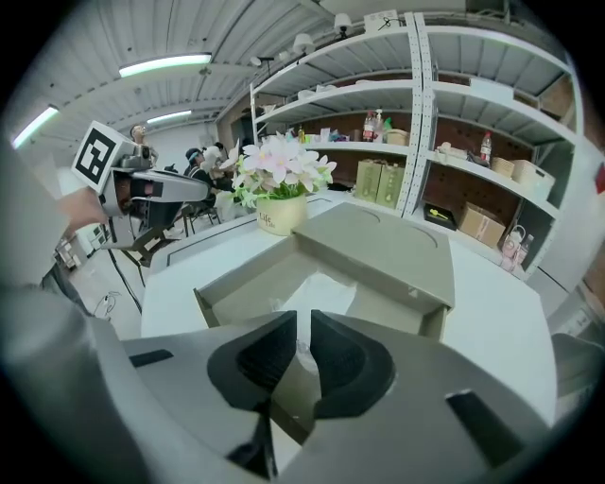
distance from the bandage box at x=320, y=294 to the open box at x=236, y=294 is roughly 11.2 cm
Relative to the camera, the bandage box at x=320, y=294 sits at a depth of 17.5 cm.
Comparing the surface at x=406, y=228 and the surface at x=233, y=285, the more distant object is the surface at x=406, y=228.
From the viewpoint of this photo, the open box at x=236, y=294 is 17.7 cm away.
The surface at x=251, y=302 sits 16.7 cm from the camera.
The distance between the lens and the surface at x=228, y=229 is 34.7 cm.
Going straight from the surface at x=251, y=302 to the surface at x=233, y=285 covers 3.6 cm.
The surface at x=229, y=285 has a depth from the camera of 17.4 cm.
